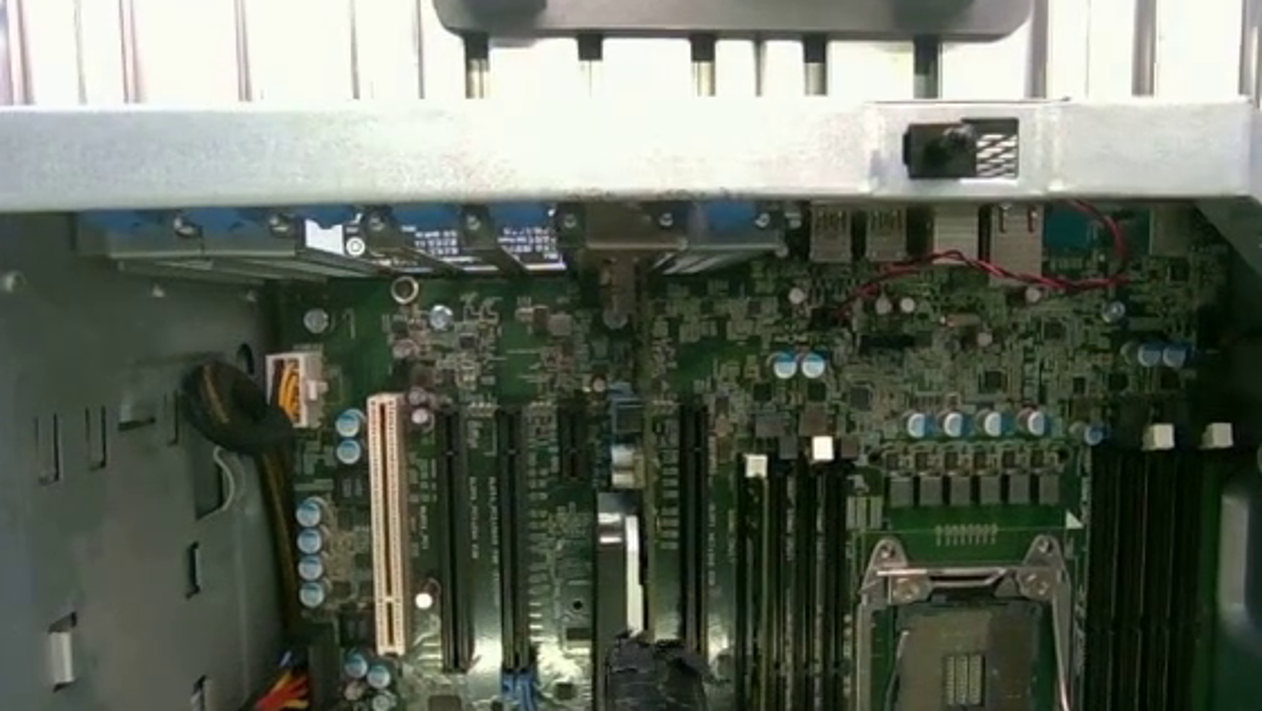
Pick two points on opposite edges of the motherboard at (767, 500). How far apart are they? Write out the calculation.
Physical span: about 27.6 cm
Edges: (298, 496), (1095, 504)
Apparent span = sqrt((1095 - 298)^2 + (504 - 496)^2) = 797 px
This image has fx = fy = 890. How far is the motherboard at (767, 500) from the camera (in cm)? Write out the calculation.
Depth = focal length * physical span / apparent span = 890 * 27.6 / 797 = 30.8 cm
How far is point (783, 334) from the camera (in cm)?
30.0
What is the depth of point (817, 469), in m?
0.296
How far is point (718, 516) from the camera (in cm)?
30.4
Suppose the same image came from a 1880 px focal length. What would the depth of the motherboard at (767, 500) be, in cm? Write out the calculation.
Depth = focal length * physical span / apparent span = 1880 * 27.6 / 797 = 65.1 cm
